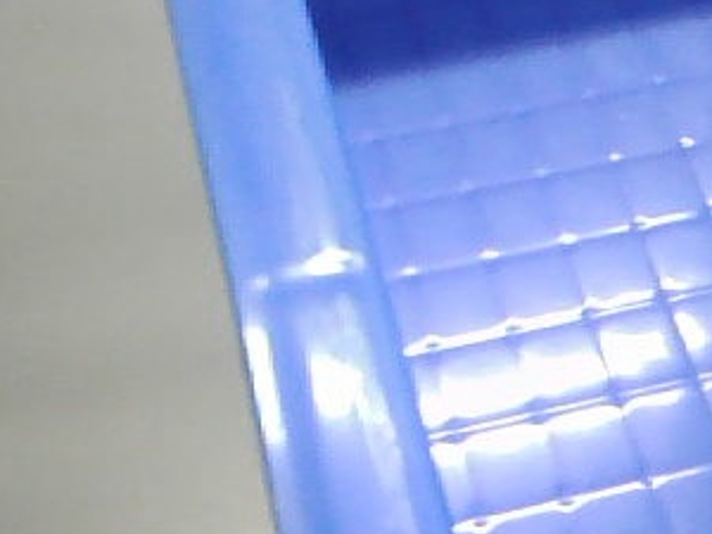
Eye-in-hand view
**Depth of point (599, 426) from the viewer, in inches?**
10.6 in.

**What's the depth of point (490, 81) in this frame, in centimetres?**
31.8 cm.

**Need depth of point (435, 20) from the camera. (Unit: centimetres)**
33.2 cm.

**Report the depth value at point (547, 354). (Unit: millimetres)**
280 mm.

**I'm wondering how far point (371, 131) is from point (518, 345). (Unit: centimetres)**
7.3 cm.

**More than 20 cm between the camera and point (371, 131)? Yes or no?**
Yes.

